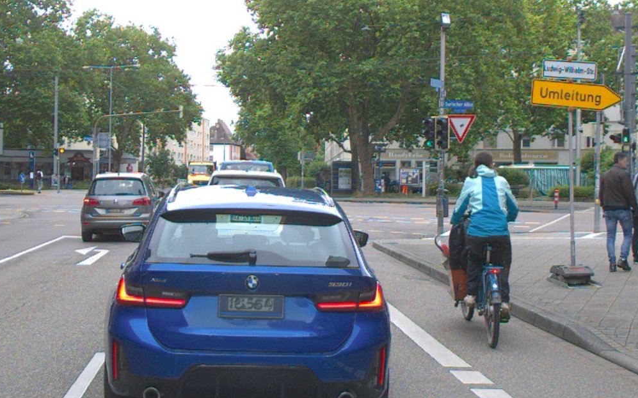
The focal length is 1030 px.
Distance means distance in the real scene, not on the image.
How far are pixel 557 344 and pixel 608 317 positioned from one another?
1.23m

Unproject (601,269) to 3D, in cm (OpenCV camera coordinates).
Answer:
(436, 104, 1624)

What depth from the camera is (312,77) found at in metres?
68.9

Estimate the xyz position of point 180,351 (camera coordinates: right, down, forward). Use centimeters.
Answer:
(-78, 81, 574)

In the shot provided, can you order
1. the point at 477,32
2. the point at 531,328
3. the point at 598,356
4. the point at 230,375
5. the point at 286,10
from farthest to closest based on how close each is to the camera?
the point at 286,10 → the point at 477,32 → the point at 531,328 → the point at 598,356 → the point at 230,375

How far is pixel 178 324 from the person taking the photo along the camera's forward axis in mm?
5736

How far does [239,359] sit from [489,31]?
65.4m

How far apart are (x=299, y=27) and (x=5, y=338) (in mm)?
60203

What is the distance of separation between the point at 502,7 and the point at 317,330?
68.5 meters

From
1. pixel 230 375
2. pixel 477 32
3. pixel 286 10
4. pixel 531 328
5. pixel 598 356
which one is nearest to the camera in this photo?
pixel 230 375

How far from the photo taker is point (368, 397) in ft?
19.6

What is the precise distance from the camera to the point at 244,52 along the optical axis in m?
73.0

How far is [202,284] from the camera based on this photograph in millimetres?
5708

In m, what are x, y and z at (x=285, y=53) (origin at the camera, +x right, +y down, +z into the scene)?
(-2.22, -9.30, 68.97)

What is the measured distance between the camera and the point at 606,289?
44.5ft

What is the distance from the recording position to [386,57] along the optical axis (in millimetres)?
71941

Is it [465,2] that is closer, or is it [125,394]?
[125,394]

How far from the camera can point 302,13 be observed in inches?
2713

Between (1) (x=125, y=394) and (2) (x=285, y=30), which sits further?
(2) (x=285, y=30)

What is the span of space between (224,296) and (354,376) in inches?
32.8

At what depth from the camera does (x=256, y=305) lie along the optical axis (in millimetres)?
5833

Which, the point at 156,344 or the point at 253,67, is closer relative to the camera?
the point at 156,344

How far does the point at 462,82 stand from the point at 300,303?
62.8m
